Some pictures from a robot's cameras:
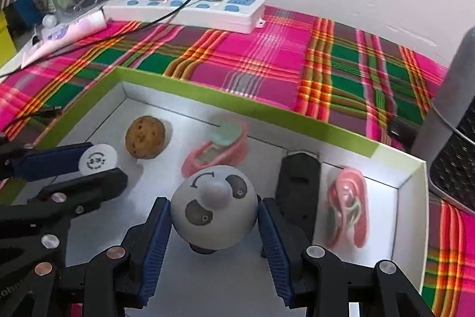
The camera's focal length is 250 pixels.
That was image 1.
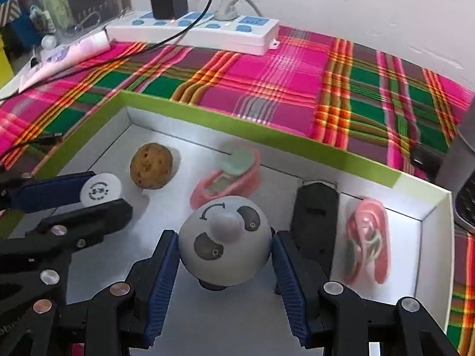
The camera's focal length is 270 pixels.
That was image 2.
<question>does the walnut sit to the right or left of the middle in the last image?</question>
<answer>left</answer>
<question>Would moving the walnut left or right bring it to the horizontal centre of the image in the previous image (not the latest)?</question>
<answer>right</answer>
